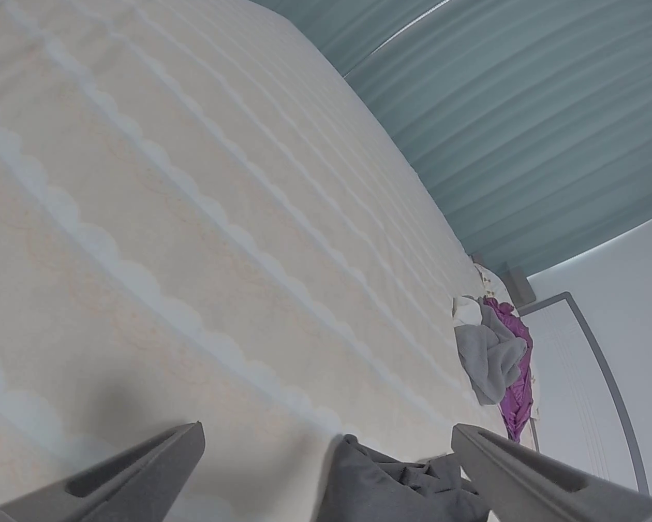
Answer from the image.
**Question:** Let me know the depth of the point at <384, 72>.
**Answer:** Approximately 49 inches.

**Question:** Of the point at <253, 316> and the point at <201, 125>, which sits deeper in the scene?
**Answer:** The point at <201, 125>.

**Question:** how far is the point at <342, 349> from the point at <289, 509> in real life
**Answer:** Approximately 5 inches.

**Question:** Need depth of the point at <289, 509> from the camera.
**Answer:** Approximately 4 inches.

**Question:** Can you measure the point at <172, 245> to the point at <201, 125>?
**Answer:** Approximately 5 inches.

